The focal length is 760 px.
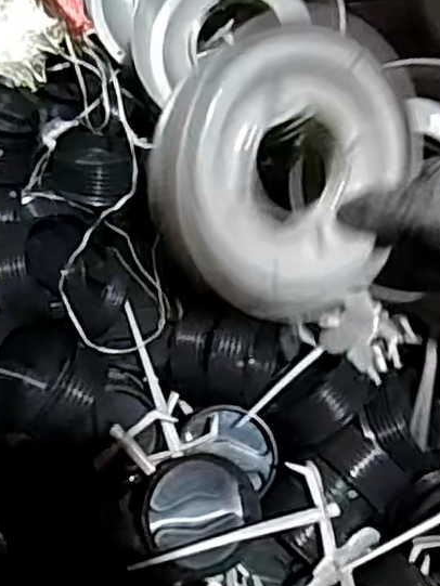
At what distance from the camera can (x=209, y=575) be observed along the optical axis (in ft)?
1.511

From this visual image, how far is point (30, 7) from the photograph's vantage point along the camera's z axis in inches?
21.15

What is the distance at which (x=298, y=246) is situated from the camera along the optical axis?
0.449m

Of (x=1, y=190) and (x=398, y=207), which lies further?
(x=1, y=190)

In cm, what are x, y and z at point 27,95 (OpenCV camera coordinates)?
(-14.0, -14.4, 54.4)

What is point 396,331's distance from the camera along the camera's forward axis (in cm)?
53.1

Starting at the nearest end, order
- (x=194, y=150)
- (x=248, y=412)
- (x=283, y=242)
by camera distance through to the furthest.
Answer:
(x=194, y=150) < (x=283, y=242) < (x=248, y=412)

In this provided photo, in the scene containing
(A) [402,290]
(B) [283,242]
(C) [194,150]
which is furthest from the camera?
(A) [402,290]

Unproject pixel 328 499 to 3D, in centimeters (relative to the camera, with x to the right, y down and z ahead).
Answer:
(6.7, 12.9, 47.4)

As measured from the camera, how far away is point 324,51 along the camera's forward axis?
16.84 inches

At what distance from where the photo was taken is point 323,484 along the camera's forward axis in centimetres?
46.8

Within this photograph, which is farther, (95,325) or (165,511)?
(95,325)

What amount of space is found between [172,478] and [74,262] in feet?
0.528

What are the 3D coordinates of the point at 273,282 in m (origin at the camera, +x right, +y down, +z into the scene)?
(0.030, -0.006, 0.430)

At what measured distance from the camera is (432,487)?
0.494m

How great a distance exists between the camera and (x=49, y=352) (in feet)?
1.624

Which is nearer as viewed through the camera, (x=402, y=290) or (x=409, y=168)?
(x=409, y=168)

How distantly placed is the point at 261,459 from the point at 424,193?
19.9 centimetres

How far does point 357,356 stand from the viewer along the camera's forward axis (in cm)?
50.3

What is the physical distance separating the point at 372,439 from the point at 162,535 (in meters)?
0.148

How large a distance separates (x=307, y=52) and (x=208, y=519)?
0.919 feet

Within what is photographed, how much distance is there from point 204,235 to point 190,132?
0.055 meters

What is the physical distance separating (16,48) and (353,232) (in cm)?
27.5
